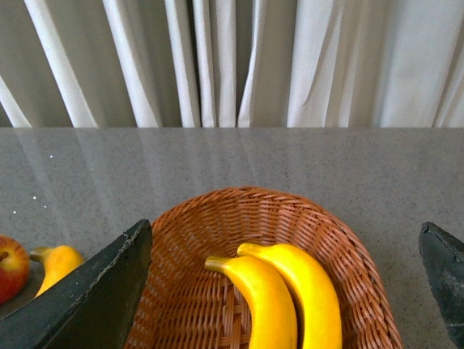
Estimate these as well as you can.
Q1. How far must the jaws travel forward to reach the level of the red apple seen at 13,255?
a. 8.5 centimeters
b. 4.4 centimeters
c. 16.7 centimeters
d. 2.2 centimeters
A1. c. 16.7 centimeters

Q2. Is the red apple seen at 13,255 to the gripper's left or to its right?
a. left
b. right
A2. a. left

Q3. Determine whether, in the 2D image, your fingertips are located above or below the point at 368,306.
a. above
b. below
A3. a. above

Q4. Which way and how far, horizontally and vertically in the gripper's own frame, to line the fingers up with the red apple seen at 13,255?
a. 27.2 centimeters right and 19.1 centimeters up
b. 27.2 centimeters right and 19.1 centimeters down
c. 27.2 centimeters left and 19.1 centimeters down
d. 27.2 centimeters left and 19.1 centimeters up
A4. c. 27.2 centimeters left and 19.1 centimeters down

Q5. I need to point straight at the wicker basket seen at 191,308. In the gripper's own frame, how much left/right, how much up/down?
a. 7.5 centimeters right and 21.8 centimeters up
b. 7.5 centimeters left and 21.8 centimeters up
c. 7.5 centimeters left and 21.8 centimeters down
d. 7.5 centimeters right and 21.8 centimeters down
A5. c. 7.5 centimeters left and 21.8 centimeters down

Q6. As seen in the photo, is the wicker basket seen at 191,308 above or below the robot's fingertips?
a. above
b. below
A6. b. below

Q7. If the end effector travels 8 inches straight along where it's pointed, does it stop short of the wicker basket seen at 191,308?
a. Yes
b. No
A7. b. No

